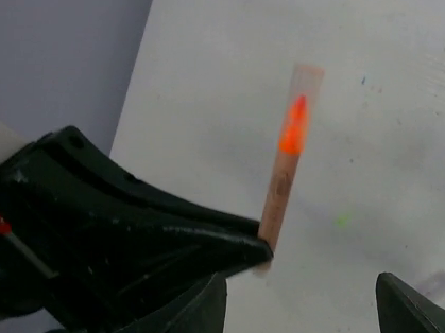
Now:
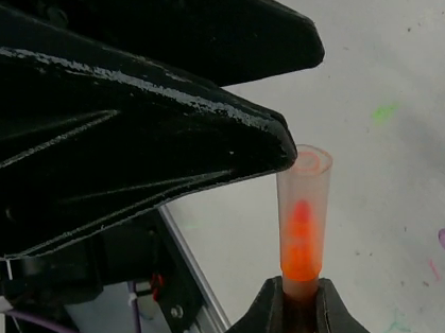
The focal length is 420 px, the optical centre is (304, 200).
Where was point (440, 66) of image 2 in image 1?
[377, 184]
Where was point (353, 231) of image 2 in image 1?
[332, 313]
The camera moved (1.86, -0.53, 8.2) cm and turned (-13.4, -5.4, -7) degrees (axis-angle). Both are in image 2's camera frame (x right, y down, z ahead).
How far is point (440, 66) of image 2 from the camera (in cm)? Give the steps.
In image 1: (377, 184)
Lens distortion: small
With the camera's turn undone = (377, 184) rotated by (13.4, 5.4, 7) degrees = (430, 94)
Shift in y = 94 - 66 = 28 px
Pixels from centre = 94 - 200 = -106 px
Depth = (focal length * move down - pixels from centre * move ahead) / shift = (420 * (-0.53) - (-106) * 8.2) / 28 = (-222.6 - (-869.2)) / 28 = 646.6 / 28 = 23.1 cm
